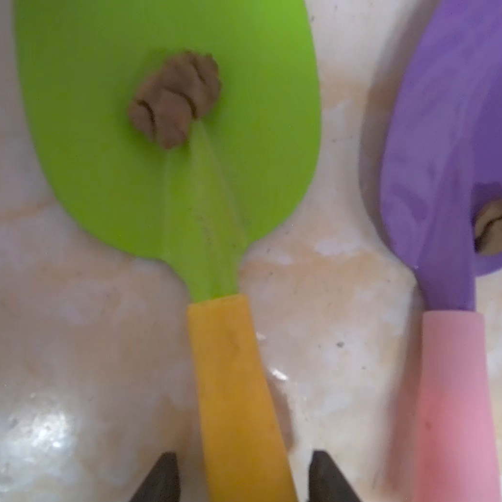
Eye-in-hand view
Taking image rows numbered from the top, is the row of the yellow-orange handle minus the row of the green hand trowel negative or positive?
Positive
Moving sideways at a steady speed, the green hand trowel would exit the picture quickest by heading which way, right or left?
Left
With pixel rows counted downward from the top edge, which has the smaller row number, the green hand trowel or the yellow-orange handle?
The green hand trowel
